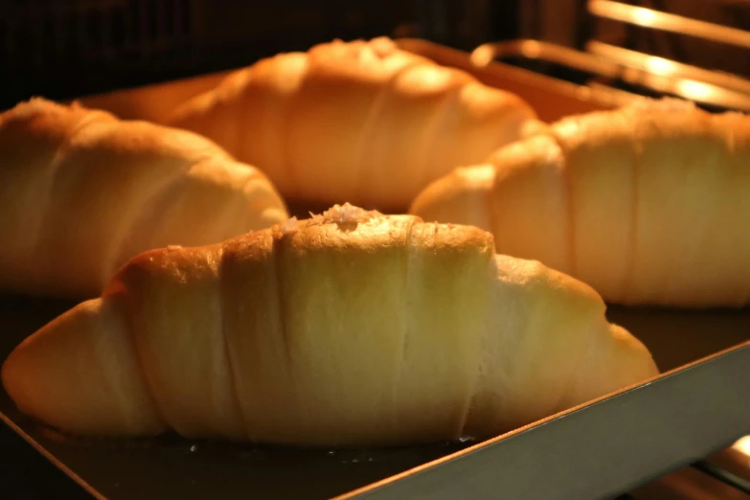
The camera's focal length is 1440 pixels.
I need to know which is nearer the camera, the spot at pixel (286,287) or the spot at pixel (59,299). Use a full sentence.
Comparing the spot at pixel (286,287) and the spot at pixel (59,299), the smaller distance from the camera belongs to the spot at pixel (286,287).
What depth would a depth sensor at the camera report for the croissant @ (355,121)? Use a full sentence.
The camera depth at the croissant @ (355,121) is 0.506 m.
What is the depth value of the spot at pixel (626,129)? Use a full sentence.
The picture puts the spot at pixel (626,129) at a depth of 0.456 m.
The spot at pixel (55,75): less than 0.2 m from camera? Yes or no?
No
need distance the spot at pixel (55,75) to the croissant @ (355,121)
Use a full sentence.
Measured point to point, the spot at pixel (55,75) and the croissant @ (355,121) are 0.107 m apart.
